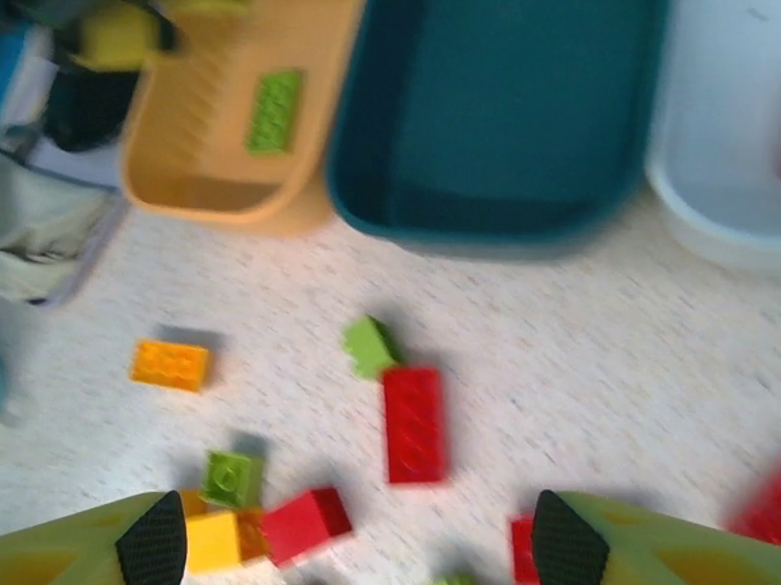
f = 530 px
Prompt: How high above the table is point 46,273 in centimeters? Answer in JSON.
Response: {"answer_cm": 3.0}

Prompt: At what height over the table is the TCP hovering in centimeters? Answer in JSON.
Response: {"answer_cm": 21.5}

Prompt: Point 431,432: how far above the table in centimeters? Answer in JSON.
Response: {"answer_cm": 2.0}

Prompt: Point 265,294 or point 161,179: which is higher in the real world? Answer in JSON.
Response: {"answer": "point 161,179"}

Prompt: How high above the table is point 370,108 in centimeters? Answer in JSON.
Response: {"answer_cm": 4.2}

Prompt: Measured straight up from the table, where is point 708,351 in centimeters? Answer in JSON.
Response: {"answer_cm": 0.0}

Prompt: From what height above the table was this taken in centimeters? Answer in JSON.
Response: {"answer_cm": 30.6}

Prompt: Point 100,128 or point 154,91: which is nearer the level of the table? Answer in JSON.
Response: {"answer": "point 100,128"}

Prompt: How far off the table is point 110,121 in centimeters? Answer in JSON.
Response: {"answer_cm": 2.0}

